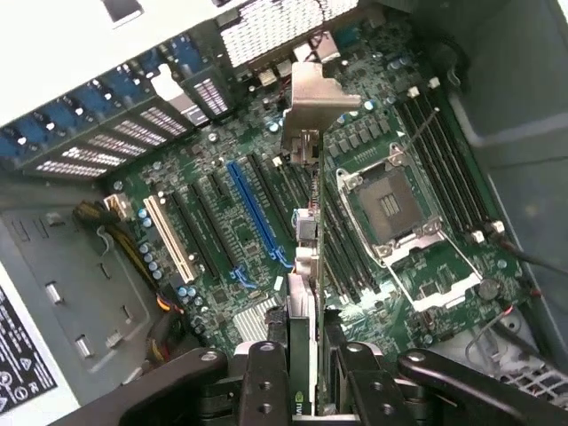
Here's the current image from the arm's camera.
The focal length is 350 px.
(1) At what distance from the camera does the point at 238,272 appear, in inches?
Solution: 12.6
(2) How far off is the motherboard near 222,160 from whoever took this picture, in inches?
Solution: 12.9
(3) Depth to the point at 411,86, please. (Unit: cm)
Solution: 32.2
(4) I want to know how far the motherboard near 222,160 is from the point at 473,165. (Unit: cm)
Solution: 23.7
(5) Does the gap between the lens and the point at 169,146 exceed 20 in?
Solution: no
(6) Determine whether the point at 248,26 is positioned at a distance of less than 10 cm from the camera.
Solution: no
